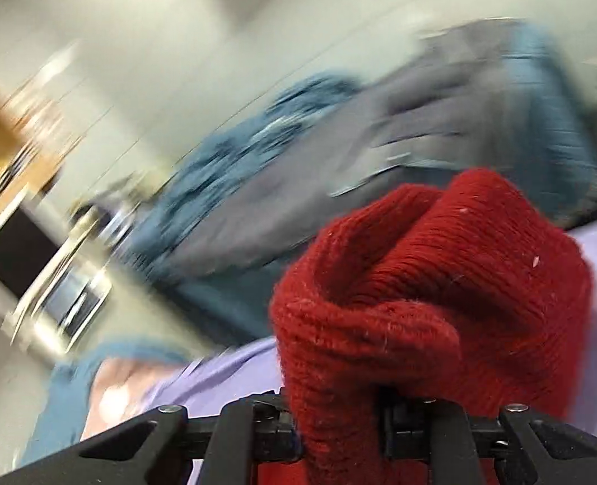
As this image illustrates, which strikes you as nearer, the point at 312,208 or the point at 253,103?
the point at 312,208

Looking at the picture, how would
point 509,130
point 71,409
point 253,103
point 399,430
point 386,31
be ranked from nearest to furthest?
point 399,430 < point 509,130 < point 71,409 < point 386,31 < point 253,103

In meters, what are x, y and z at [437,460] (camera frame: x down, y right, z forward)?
(0.038, 0.024, 0.063)

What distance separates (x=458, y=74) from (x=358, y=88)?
0.815 metres

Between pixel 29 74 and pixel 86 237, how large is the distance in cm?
188.4

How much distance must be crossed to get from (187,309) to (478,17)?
1.528 meters

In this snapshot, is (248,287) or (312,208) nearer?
(312,208)

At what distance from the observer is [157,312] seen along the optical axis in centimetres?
131.2

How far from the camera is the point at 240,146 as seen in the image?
165.2 cm

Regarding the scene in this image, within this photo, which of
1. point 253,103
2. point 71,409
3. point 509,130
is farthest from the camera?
point 253,103

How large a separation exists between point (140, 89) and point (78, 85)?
64.6cm

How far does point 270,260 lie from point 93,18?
1910 mm

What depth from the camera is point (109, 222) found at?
2.039 m

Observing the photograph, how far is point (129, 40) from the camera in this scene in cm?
195.1

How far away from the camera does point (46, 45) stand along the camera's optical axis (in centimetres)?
229.6

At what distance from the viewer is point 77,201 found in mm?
2183

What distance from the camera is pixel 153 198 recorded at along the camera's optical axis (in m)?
2.414

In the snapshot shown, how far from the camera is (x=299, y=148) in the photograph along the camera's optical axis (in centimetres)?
133.9

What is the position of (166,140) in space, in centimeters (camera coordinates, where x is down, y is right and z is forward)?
(-63.8, -82.5, 245.1)

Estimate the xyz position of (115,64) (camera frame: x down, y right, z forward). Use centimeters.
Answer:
(-106.5, -110.7, 215.8)

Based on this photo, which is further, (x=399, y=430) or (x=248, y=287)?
(x=248, y=287)

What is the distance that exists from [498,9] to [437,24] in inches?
8.43

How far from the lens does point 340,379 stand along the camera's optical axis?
0.086 metres
